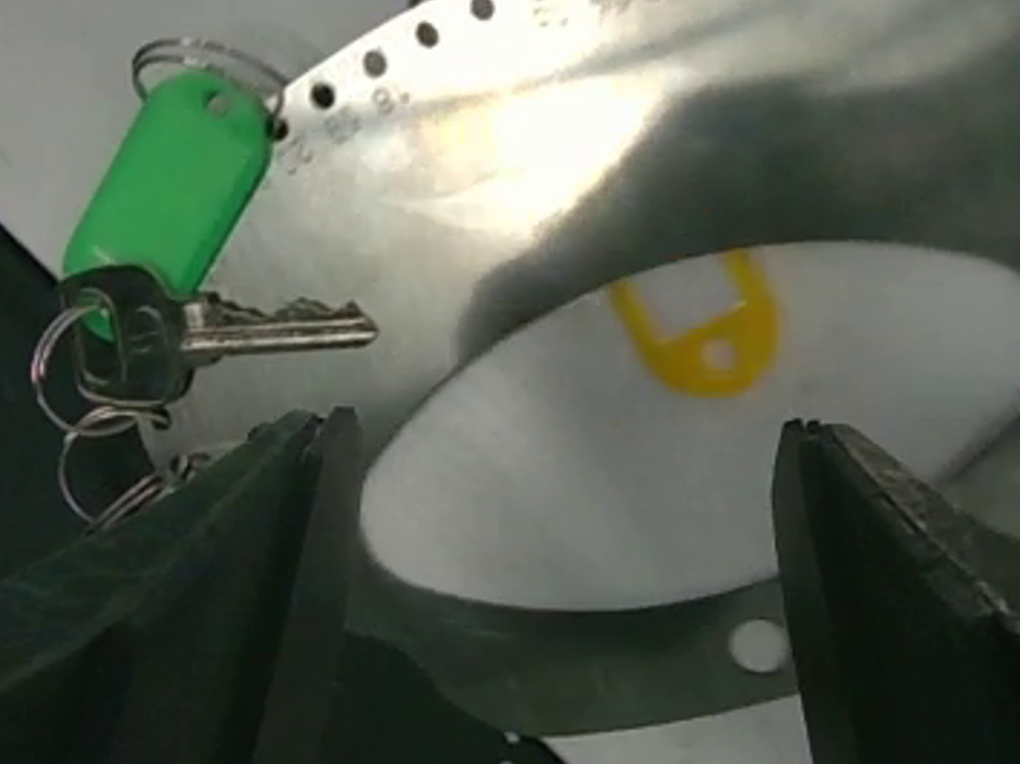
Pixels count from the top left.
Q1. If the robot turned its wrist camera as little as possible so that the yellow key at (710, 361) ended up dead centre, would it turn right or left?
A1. Right.

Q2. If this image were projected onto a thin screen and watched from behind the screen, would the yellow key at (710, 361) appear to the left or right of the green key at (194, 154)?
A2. Left.

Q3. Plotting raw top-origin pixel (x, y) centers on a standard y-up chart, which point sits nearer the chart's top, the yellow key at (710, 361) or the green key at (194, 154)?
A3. The yellow key.

